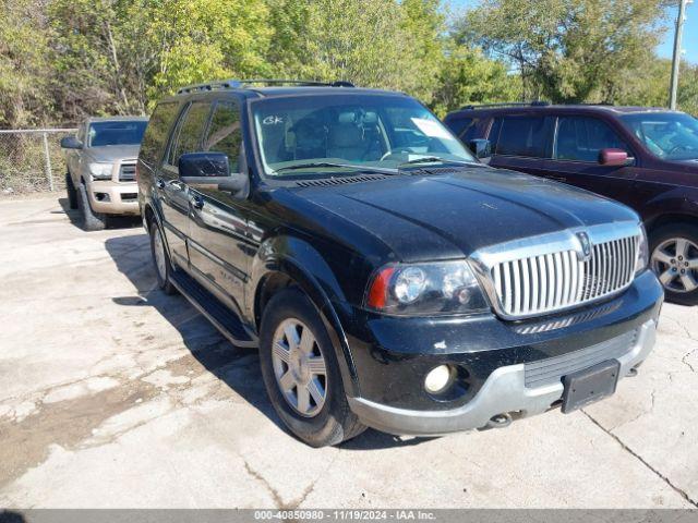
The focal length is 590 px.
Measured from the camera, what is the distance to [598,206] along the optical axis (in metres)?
3.18

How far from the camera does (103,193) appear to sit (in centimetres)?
907

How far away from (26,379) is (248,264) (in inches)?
75.6

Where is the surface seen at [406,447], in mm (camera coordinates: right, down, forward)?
(306, 994, 3174)

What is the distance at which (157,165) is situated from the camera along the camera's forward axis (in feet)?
18.1

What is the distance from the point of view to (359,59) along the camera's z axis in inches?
721

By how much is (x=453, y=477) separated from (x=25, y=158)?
53.1 ft

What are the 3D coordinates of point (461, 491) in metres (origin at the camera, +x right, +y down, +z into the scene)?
(0.54, 1.10, 2.82)

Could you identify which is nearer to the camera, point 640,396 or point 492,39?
point 640,396

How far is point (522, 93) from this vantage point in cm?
3038

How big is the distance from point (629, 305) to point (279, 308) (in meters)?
1.77

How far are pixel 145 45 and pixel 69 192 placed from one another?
207 inches

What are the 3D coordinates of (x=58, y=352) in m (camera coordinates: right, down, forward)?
(-2.25, 0.70, 4.59)

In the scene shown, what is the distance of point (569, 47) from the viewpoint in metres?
28.2

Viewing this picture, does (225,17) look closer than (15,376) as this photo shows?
No

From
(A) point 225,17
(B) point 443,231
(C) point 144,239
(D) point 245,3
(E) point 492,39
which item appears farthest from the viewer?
(E) point 492,39

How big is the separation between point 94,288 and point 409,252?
191 inches

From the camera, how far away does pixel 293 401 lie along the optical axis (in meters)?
3.21

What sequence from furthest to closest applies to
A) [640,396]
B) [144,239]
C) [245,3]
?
[245,3] → [144,239] → [640,396]

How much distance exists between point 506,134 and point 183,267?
13.6 feet

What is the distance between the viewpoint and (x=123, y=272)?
6.95 m

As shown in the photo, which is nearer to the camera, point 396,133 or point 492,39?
point 396,133

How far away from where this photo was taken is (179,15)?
45.6 feet
